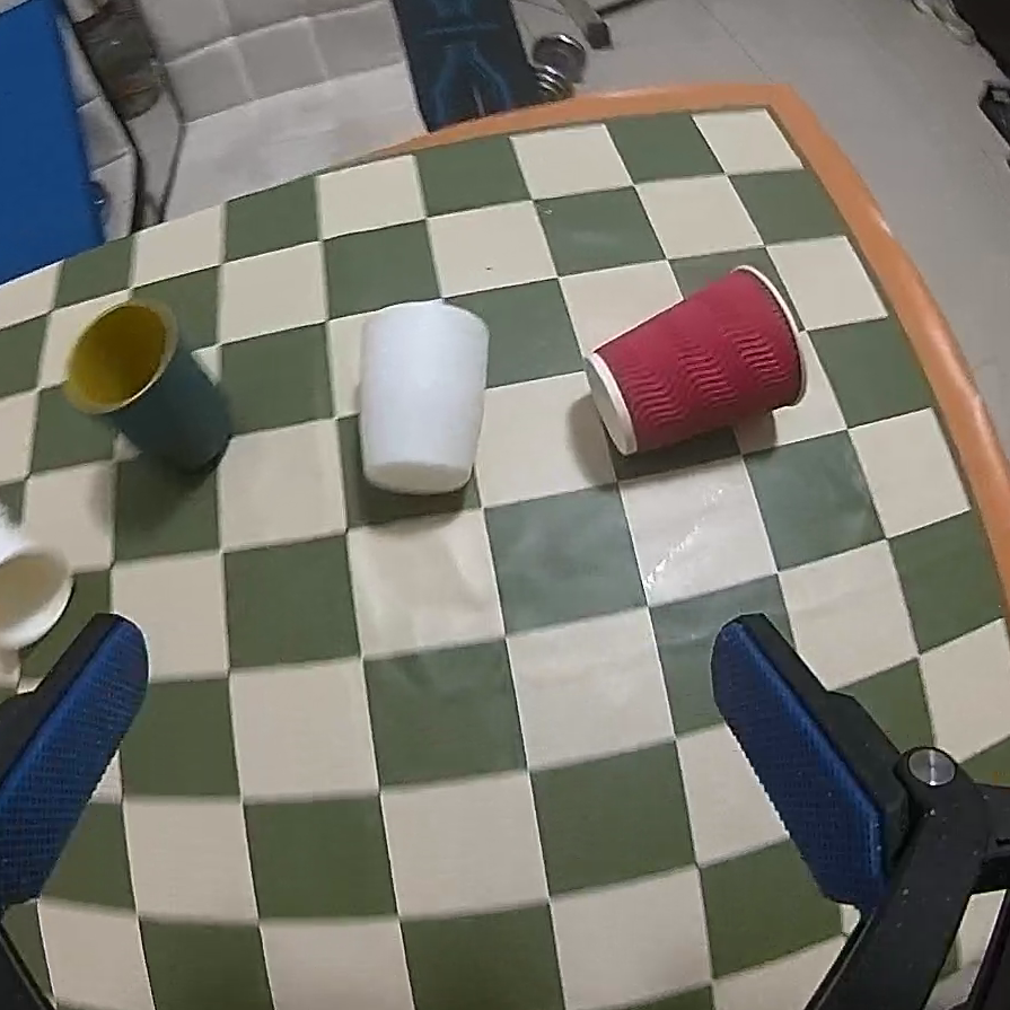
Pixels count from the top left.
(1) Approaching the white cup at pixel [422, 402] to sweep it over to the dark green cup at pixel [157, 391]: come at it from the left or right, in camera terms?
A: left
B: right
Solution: B: right
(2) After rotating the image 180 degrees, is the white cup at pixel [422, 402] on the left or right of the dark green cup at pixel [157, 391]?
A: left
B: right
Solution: A: left
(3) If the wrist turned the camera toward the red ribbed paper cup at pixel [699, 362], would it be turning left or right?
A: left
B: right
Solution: B: right
